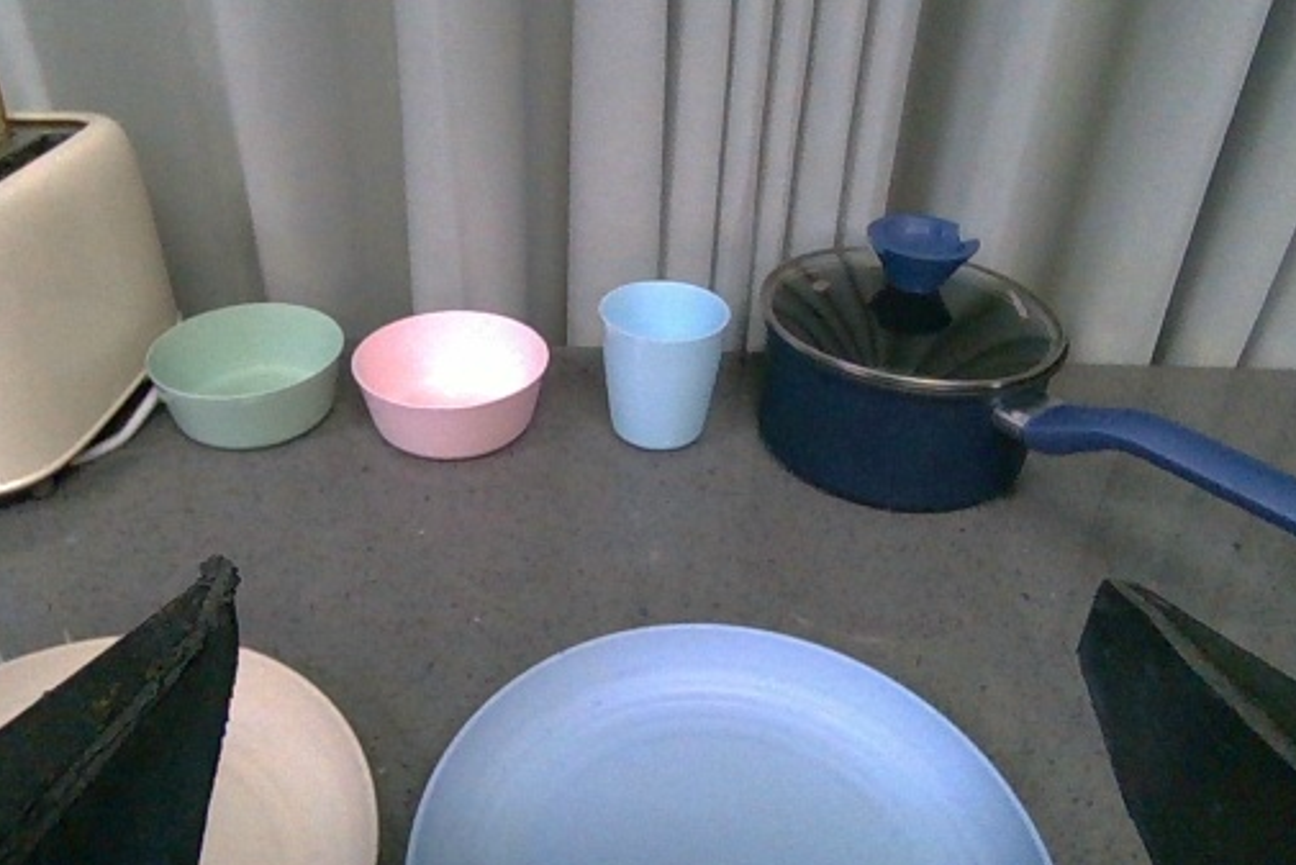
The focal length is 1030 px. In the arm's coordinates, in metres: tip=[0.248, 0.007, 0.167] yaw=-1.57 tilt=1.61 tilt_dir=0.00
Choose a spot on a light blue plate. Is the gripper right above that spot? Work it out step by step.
Light blue plate: pixel (689, 802)
Going straight down, the gripper lands: below the image
Offset right in the image: about 0.032 m
Offset up in the image: about 0.199 m
Image right, in the arm's axes = (cos(yaw), sin(yaw)) = (cos(-1.57), sin(-1.57)) = (0.001, -1.000)
Image up, in the arm's axes = (-sin(yaw), cos(yaw)) = (1.000, 0.001)
Move = offset right * image right + offset up * image up = 0.032 * (0.001, -1.000) + 0.199 * (1.000, 0.001) = (0.199, -0.032) m
Target = tip + move = (0.248, 0.007) + (0.199, -0.032) = (0.447, -0.025) m
Distance to move = sqrt(0.199^2 + (-0.032)^2) = 0.202 m
Lined up (within 0.02 m)? 0.202 >= 0.02, so no
